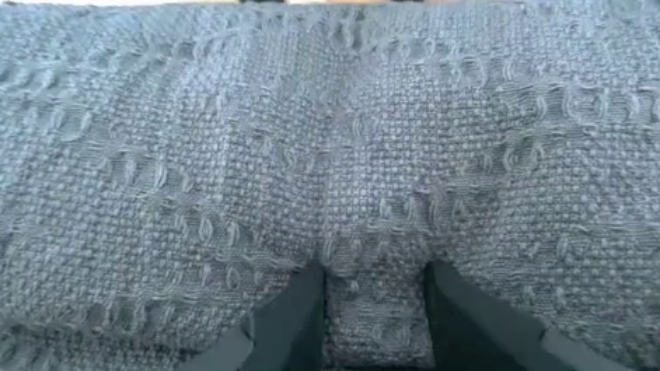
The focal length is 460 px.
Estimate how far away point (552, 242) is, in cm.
10.1
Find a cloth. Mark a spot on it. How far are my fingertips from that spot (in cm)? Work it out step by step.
Where the fingertips would meet: at (381, 296), depth ≈ 11.0 cm
Cloth: at (149, 151), depth ≈ 10.9 cm
Forward = object depth − fingertip depth = 10.9 − 11.0 = -0.1 cm
Right of the fingertips ≈ -5.6 cm
Down from the fingertips ≈ -3.5 cm
Total distance = √(forward² + right² + down²) = √((-0.1)² + (-5.6)² + (-3.5)²) = 6.6 cm
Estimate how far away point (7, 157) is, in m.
0.108
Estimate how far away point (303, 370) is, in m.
0.076
